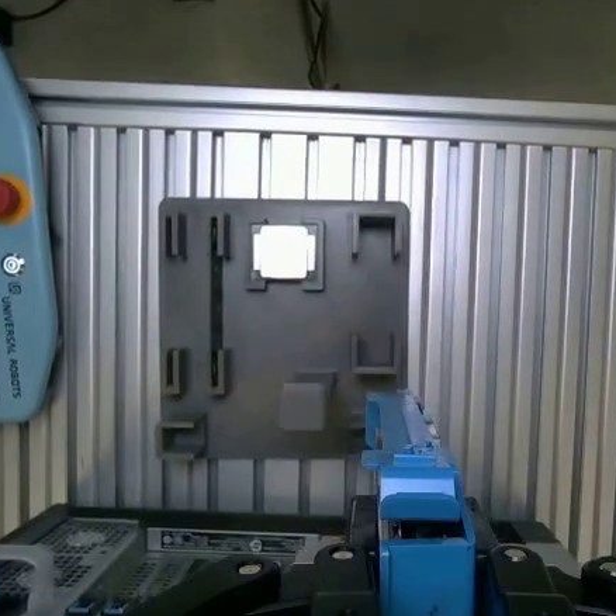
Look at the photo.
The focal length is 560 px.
Prompt: If the robot grabbed at the view's centre and missed the disk, on which side of the disk did that attempt land, left or right?
Response: left

Prompt: To centre the disk by extending the frame, which side should I extend, left or right?
Response: right

Prompt: Rebuilding this photo as paper cutout layers, should the small square silver chip near x=283, y=253 be placed in front of the disk?
Response: no

Prompt: Reading the image line by line, starting at the top like a page of text, which of the small square silver chip near x=283, y=253 or the disk comes earlier?
Response: the small square silver chip

